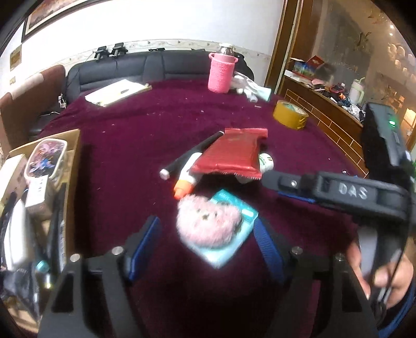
Query: Which of the red packet at pixel x=231, y=156 or the teal card at pixel x=247, y=224 is the shorter distance from the camera?
Result: teal card
Query: Which of the pink knitted bottle sleeve at pixel x=221, y=73 or the spot at pixel x=286, y=83 is the shorter distance from the camera?
Result: pink knitted bottle sleeve at pixel x=221, y=73
Query: Which of the orange-capped tube at pixel x=184, y=187 or the black marker at pixel x=183, y=159 is the shorter distance from the camera?
Result: orange-capped tube
Query: Which of the spot at pixel x=260, y=64 or the spot at pixel x=160, y=249 is the shorter distance from the camera?
Result: spot at pixel x=160, y=249
Query: Which of the spot at pixel x=228, y=252 or the spot at pixel x=242, y=79 is the shorter distance from the camera?
Result: spot at pixel x=228, y=252
